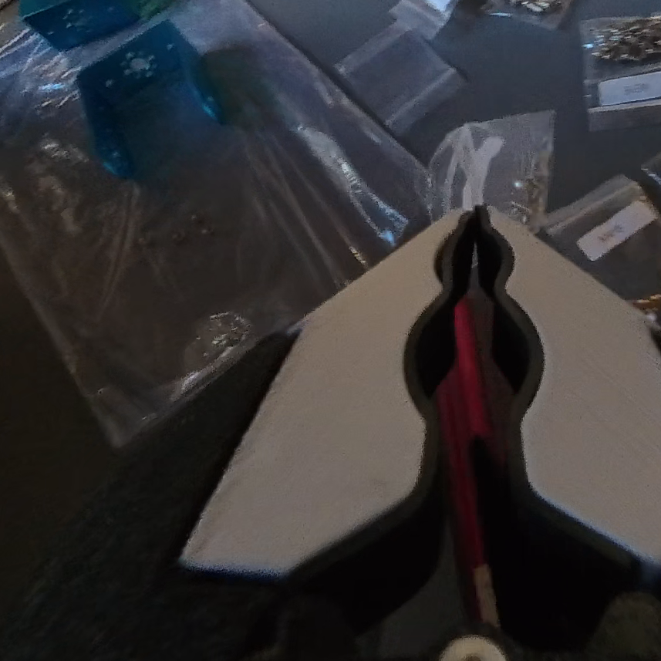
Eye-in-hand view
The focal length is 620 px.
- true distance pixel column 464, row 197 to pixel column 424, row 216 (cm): 10.4
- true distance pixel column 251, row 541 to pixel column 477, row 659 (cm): 2.7
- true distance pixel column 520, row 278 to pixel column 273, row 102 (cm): 24.5
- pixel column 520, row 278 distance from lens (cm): 10.2
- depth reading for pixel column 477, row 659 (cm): 5.5
